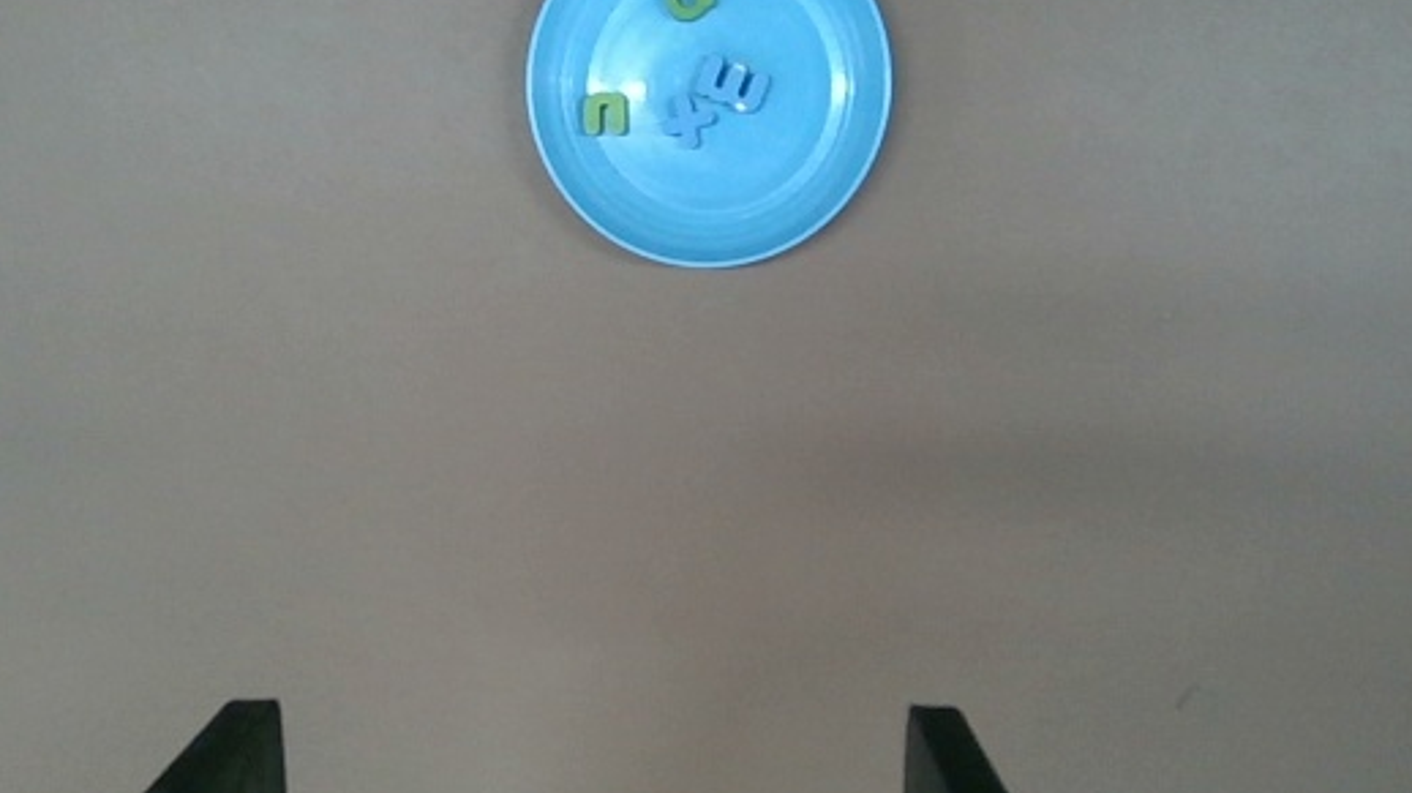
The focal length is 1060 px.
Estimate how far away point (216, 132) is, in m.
0.62
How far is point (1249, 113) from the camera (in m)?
0.60
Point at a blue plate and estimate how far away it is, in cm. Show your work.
Location: (710, 74)
Opposite edges: (527, 81), (889, 81)
Apparent size = 889 - 527 = 362 px
Real size ≈ 20.0 cm
Depth = focal length · real size / apparent size = 1060 · 20.0 / 362 = 58.6 cm
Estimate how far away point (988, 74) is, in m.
0.60
